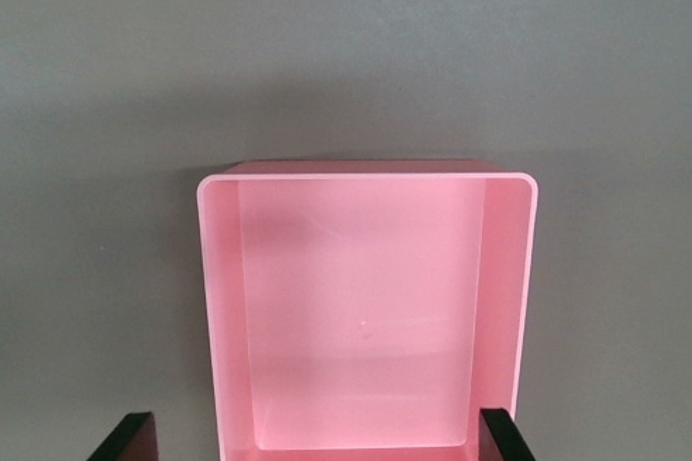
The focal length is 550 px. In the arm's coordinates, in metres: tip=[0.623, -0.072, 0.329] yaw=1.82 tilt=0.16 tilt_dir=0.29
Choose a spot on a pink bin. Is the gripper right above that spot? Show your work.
Pink bin: at (365, 282)
Where the gripper would land: (335, 186)
Error right in the picture ~ 0.026 m
Error up in the picture ~ -0.092 m
Picture right, in the arm's axes = (cos(yaw), sin(yaw)) = (cos(1.82), sin(1.82)) = (-0.247, 0.969)
Picture up, in the arm's axes = (-sin(yaw), cos(yaw)) = (-0.969, -0.247)
Move = error right * picture right + error up * picture up = 0.026 * (-0.247, 0.969) + (-0.092) * (-0.969, -0.247) = (0.083, 0.048) m
Target = tip + move = (0.623, -0.072) + (0.083, 0.048) = (0.706, -0.024) m
Distance to move = sqrt(0.083**2 + 0.048**2) = 0.096 m
Lined up (within 0.02 m)? 0.096 >= 0.02, so no
